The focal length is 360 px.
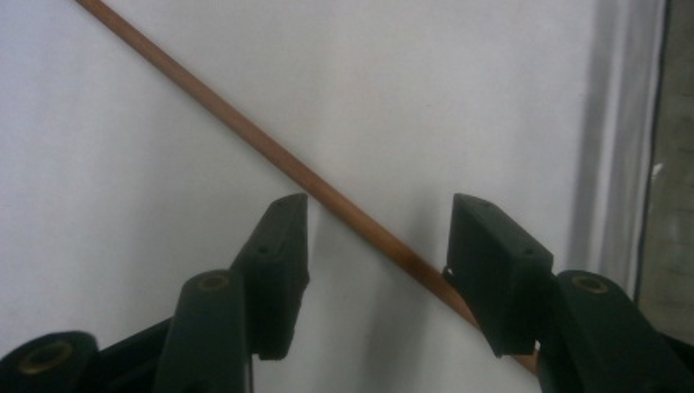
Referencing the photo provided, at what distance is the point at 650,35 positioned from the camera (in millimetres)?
124

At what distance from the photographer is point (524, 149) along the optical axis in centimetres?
12.2

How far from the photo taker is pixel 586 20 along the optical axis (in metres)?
0.123

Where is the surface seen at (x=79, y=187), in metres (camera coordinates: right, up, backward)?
(-0.087, 0.003, -0.115)

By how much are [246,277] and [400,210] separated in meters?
0.066

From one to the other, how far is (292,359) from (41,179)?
0.329 feet

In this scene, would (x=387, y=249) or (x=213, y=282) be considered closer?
(x=213, y=282)

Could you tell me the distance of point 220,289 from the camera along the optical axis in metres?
0.061

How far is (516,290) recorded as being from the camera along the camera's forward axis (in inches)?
2.66

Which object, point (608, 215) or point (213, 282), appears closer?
point (213, 282)

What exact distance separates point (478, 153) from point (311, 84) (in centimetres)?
6.1

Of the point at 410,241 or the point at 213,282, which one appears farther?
the point at 410,241

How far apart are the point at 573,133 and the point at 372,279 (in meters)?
0.086

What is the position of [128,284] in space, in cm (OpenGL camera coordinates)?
(-7.1, -2.9, -11.5)

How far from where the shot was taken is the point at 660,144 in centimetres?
11.7

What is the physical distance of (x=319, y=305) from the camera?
11.8 centimetres

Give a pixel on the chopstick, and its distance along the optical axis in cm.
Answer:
(270, 151), 11.7 cm

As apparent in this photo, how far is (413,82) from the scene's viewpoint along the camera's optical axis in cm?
12.0
